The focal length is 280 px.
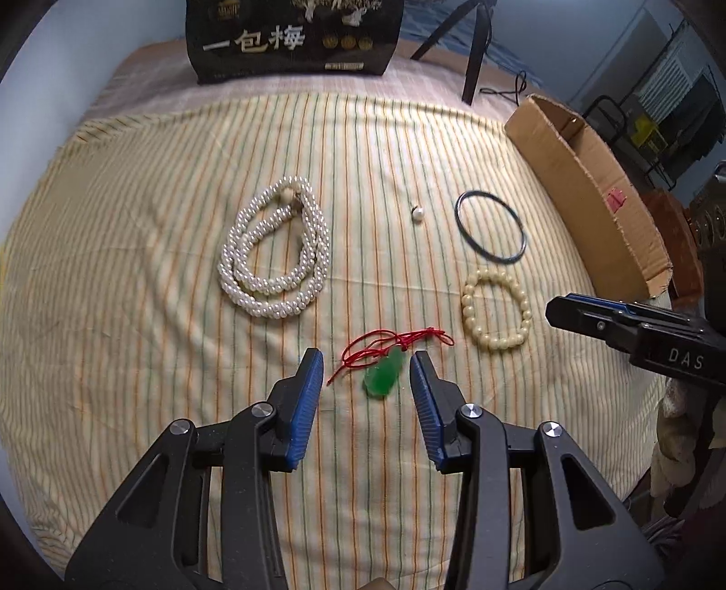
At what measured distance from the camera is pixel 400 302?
0.552ft

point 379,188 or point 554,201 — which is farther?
point 554,201

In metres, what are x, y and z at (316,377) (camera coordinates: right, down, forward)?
(-0.018, 0.035, 0.104)

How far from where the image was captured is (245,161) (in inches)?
7.16

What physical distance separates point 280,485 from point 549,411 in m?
0.190

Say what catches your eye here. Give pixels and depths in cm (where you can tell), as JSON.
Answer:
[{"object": "cardboard box", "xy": [586, 194], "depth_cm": 19.4}, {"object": "cream bead bracelet", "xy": [495, 308]}, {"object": "green pendant", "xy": [383, 375], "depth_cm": 15.1}, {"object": "single pearl", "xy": [416, 213], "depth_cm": 19.0}, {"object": "dark bangle", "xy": [491, 226]}, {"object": "striped cloth", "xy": [136, 318], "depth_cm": 12.7}]

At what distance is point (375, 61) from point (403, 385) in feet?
1.117

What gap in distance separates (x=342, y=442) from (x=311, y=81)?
33.1 centimetres

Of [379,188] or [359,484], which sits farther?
[379,188]

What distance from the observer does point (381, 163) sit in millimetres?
208

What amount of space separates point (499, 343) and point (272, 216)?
6.67 inches

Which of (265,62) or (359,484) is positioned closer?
(359,484)

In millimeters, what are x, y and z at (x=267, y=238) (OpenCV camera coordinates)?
(-60, -30, 165)

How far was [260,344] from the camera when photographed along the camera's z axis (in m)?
0.142

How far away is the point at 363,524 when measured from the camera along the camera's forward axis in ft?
0.383

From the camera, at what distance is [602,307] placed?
4.43 inches

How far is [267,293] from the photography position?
15.1 centimetres

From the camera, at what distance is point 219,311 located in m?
0.142
